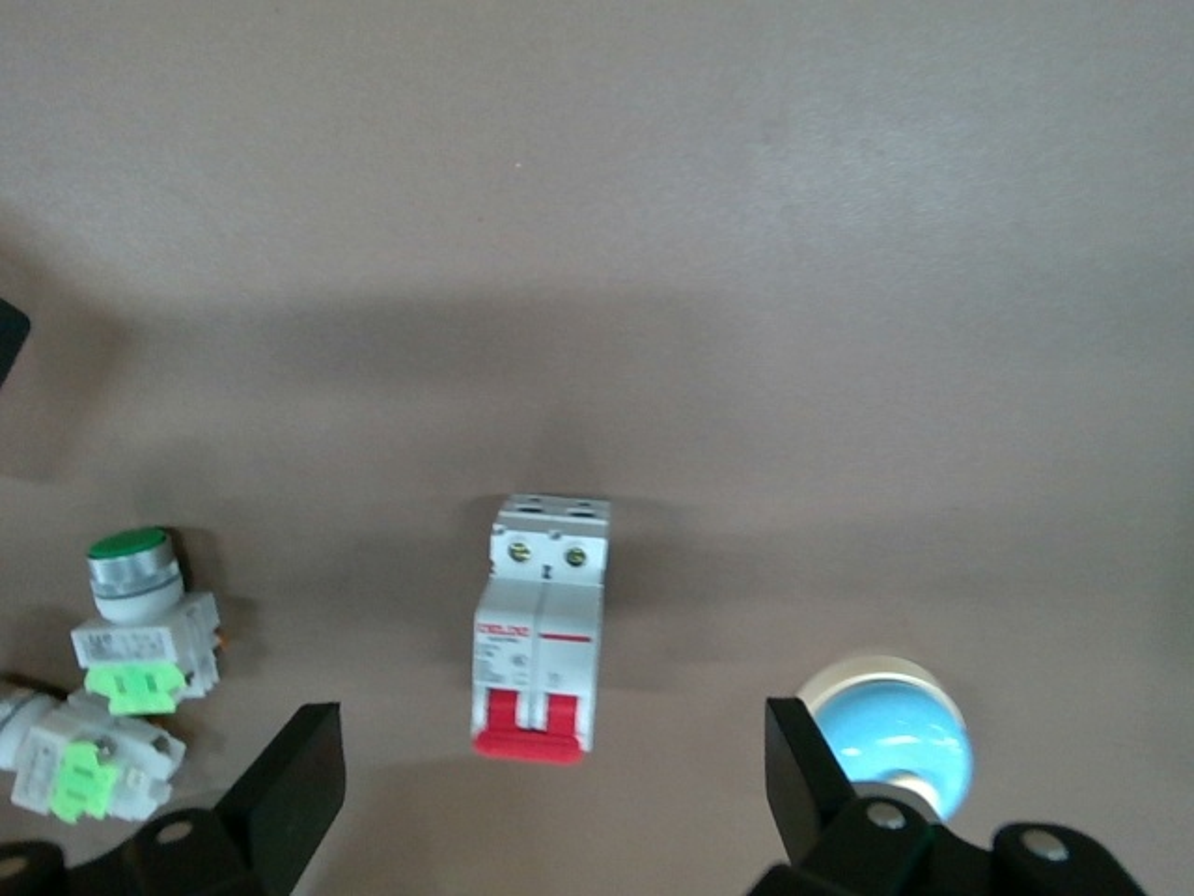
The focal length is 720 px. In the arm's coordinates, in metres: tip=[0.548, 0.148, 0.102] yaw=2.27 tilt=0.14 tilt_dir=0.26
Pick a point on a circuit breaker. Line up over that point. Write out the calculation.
Circuit breaker: pixel (543, 626)
Where the gripper would land: (573, 611)
Error right in the picture ≈ -0.008 m
Error up in the picture ≈ -0.003 m
Picture right, in the arm's axes = (cos(yaw), sin(yaw)) = (cos(2.27), sin(2.27)) = (-0.644, 0.765)
Picture up, in the arm's axes = (-sin(yaw), cos(yaw)) = (-0.765, -0.644)
Move = error right · picture right + error up · picture up = -0.008 · (-0.644, 0.765) + (-0.003) · (-0.765, -0.644) = (0.007, -0.004) m
Target = tip + move = (0.548, 0.148) + (0.007, -0.004) = (0.555, 0.144) m
Distance to move = √(0.007² + (-0.004)²) = 0.008 m
Lined up to begin with (within 0.02 m)? 0.008 < 0.02, so yes
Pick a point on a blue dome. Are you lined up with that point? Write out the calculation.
Blue dome: pixel (898, 730)
Where the gripper would land: (573, 611)
Error right in the picture ≈ 0.111 m
Error up in the picture ≈ -0.061 m
Picture right, in the arm's axes = (cos(yaw), sin(yaw)) = (cos(2.27), sin(2.27)) = (-0.644, 0.765)
Picture up, in the arm's axes = (-sin(yaw), cos(yaw)) = (-0.765, -0.644)
Move = error right · picture right + error up · picture up = 0.111 · (-0.644, 0.765) + (-0.061) · (-0.765, -0.644) = (-0.025, 0.124) m
Target = tip + move = (0.548, 0.148) + (-0.025, 0.124) = (0.523, 0.272) m
Distance to move = √((-0.025)² + 0.124²) = 0.126 m
Lined up (within 0.02 m)? 0.126 ≥ 0.02, so no
